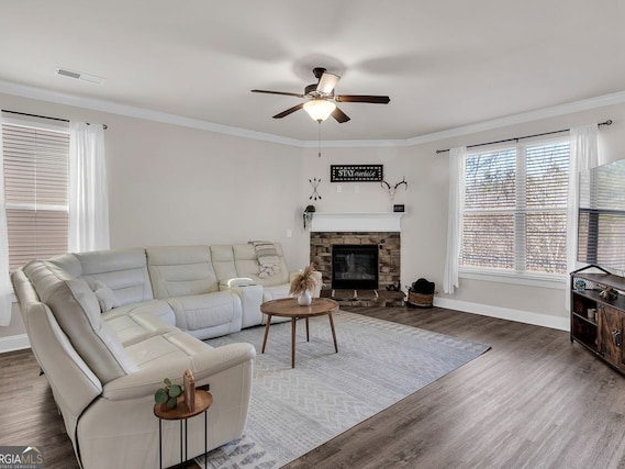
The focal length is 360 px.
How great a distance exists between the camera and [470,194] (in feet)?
16.9

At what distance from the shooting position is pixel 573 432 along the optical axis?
85.7 inches

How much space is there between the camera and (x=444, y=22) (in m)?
2.42

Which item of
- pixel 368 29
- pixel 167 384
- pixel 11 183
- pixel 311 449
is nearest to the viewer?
pixel 167 384

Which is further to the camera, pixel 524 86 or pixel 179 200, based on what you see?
pixel 179 200

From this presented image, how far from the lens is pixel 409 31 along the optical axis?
2550 millimetres

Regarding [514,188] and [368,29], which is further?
[514,188]

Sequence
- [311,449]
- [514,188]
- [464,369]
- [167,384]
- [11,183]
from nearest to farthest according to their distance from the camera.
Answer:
[167,384] < [311,449] < [464,369] < [11,183] < [514,188]

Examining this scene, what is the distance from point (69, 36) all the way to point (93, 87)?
111 cm

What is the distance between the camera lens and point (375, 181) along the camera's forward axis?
5997 millimetres

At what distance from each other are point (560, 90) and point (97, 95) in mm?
4984

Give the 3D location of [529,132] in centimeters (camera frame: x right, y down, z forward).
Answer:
(279, -131, 447)

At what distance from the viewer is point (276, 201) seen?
590cm

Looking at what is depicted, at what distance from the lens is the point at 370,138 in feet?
19.2

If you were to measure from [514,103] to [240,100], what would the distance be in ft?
10.5

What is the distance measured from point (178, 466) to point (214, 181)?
12.9 ft

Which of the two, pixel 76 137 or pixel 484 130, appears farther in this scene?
pixel 484 130

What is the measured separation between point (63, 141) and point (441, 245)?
511 centimetres

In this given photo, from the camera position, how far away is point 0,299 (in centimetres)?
369

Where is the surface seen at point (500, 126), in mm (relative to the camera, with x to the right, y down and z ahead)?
(2563, -1465, 4757)

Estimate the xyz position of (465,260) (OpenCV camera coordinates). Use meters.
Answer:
(2.28, 0.39, 5.23)

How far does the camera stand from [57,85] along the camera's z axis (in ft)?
12.3

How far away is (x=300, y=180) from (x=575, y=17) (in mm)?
4367
